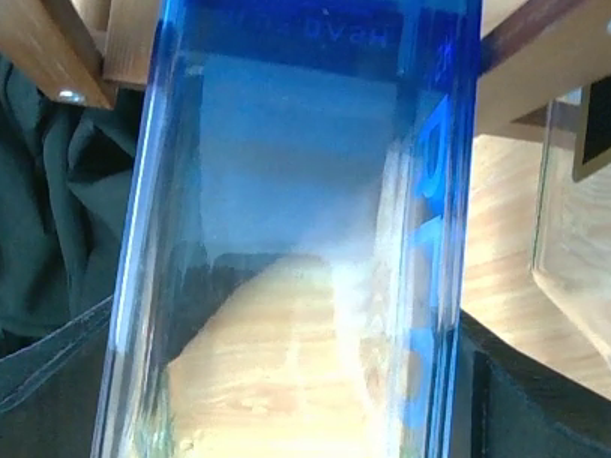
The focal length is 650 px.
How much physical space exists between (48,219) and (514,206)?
0.876 ft

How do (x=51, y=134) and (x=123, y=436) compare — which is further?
(x=51, y=134)

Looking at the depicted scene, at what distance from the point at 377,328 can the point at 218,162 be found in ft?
0.127

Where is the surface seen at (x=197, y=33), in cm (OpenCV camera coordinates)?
(-1.9, -3.4, 11.2)

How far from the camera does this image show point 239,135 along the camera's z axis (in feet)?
0.366

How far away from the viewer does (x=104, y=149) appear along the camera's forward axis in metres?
0.324

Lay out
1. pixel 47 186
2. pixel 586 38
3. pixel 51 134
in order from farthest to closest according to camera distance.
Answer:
pixel 47 186 > pixel 51 134 > pixel 586 38

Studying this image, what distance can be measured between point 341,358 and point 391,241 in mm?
21

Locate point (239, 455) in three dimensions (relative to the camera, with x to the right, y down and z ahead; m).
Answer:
(-0.010, 0.035, 0.099)

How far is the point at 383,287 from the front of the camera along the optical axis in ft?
0.354

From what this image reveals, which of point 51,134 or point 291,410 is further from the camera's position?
point 51,134

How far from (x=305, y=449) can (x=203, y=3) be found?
76 mm

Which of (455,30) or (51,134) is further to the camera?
(51,134)

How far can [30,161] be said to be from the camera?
1.242 ft

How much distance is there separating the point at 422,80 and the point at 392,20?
0.012 metres

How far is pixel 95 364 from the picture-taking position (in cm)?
11.3

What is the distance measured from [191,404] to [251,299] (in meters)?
0.019

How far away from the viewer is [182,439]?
0.099 m

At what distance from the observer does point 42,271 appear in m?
0.396

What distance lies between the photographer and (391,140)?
4.43 inches

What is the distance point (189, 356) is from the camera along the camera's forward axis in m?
0.103

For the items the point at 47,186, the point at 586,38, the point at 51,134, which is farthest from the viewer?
the point at 47,186

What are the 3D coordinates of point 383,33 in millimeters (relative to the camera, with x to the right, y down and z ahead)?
(14, -34, 113)
